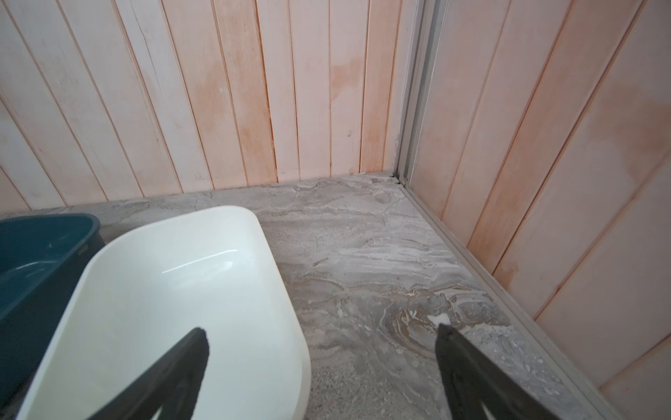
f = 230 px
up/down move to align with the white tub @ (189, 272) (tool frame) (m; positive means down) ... 0.114
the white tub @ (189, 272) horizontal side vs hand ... left
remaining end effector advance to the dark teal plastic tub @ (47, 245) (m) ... 0.194
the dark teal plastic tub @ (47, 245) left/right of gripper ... left
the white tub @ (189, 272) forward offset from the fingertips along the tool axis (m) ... 0.167
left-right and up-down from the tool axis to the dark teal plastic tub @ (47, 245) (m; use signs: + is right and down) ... -0.353, 0.096
